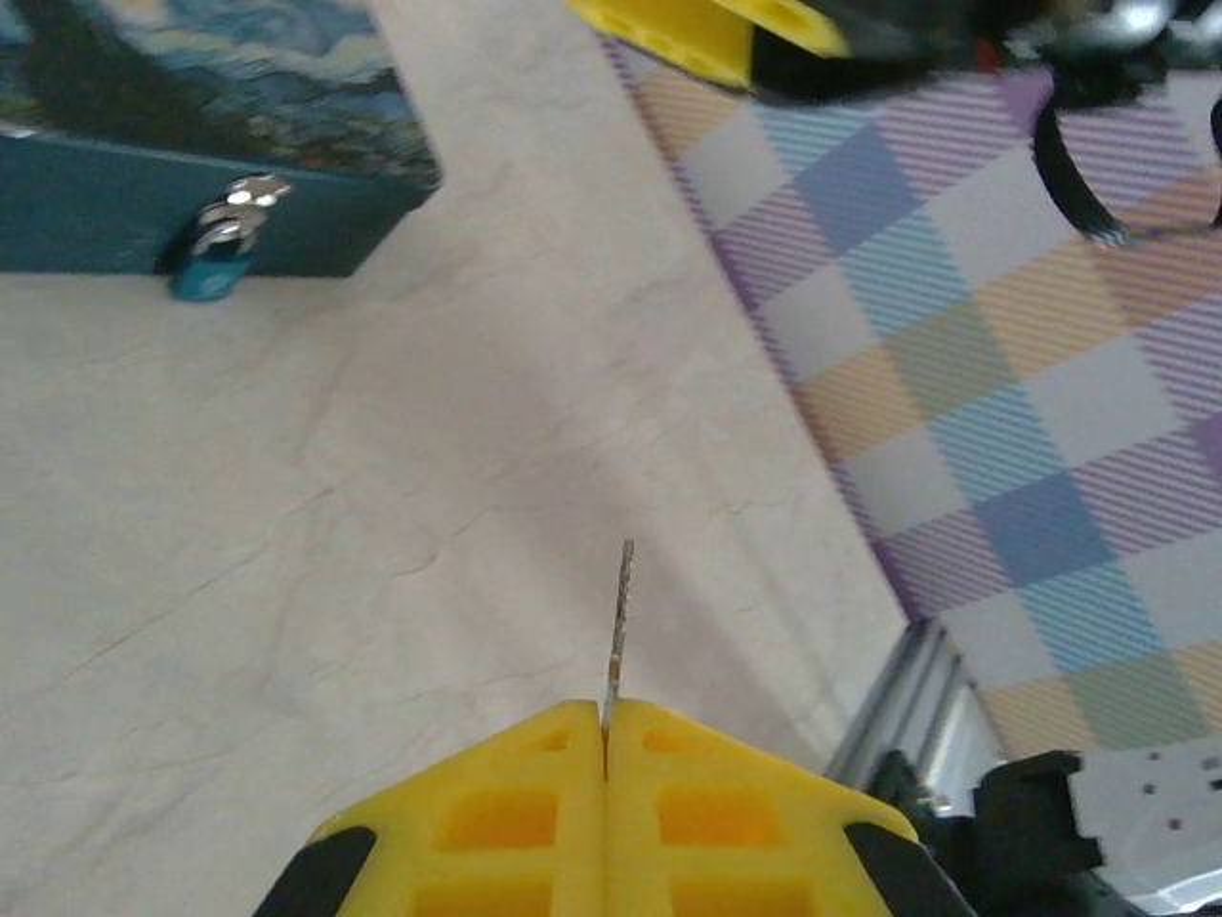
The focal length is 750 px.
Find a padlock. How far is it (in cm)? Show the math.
Position in the image: (216, 256)
Edges: (195, 220), (254, 251)
Apparent size = sqrt((254 - 195)^2 + (251 - 220)^2) = 67 px
Physical size ≈ 2.6 cm
Distance from the camera = focal length * physical size / apparent size = 750 * 2.6 / 67 = 29.1 cm
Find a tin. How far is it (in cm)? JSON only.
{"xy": [174, 96], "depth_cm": 24.3}
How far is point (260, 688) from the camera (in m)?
0.261
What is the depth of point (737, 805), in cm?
7.2
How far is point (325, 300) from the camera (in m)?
0.351
